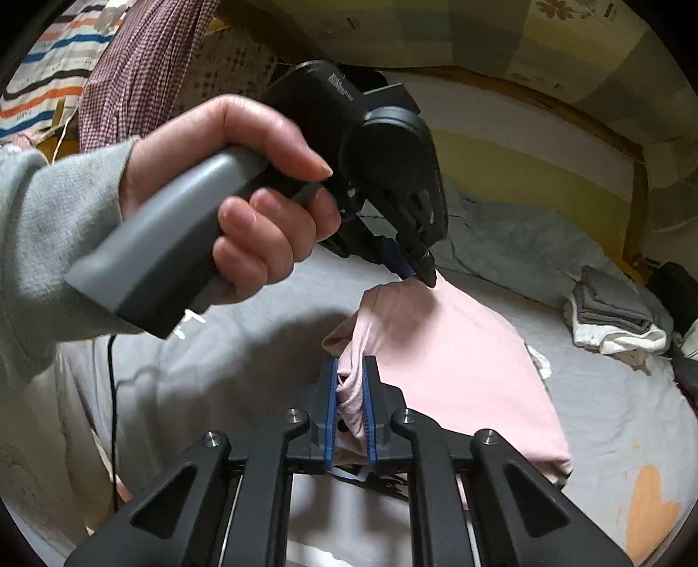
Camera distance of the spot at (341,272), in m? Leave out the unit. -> 0.411
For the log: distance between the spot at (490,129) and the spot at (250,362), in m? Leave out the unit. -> 1.314
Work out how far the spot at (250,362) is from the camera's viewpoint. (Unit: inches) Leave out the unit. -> 6.6
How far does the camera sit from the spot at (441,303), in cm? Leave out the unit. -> 18.5
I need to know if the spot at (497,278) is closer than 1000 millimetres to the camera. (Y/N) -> Y
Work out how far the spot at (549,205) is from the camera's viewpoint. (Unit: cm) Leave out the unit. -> 92.7
